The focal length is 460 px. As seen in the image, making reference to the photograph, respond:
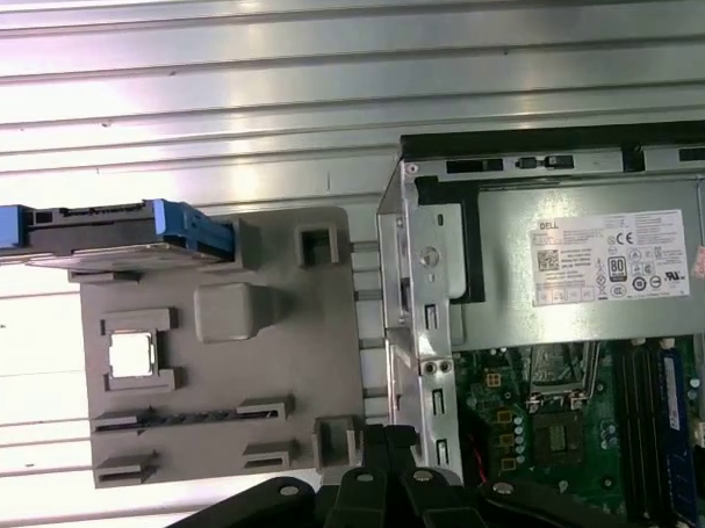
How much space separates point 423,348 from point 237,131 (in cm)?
26.5

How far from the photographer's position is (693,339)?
365mm

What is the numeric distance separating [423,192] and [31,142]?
0.352 meters

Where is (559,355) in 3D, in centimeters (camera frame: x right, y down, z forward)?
(16.2, 7.2, 35.7)

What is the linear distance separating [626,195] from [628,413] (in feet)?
0.709

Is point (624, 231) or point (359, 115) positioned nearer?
point (624, 231)

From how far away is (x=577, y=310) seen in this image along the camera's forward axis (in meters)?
0.220

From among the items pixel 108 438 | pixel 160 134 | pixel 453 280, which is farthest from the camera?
pixel 160 134

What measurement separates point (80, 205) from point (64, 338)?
109 mm

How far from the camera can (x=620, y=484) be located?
0.355m

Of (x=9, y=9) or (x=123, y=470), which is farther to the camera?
(x=9, y=9)

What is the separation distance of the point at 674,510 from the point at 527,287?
0.888ft

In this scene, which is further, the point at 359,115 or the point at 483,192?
the point at 359,115

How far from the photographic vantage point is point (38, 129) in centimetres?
38.4

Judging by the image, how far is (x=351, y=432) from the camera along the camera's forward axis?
1.091ft

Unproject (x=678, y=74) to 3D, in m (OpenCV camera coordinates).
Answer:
(0.284, -0.165, 0.395)

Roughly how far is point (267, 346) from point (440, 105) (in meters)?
0.246

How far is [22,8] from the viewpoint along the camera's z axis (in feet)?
1.275

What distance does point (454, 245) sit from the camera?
20.9cm

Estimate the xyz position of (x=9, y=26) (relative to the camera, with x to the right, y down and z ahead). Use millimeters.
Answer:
(-287, -200, 388)

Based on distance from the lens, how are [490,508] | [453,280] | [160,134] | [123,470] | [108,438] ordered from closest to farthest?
1. [490,508]
2. [453,280]
3. [123,470]
4. [108,438]
5. [160,134]

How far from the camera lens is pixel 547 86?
0.392m

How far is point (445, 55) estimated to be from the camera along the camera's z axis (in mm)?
391
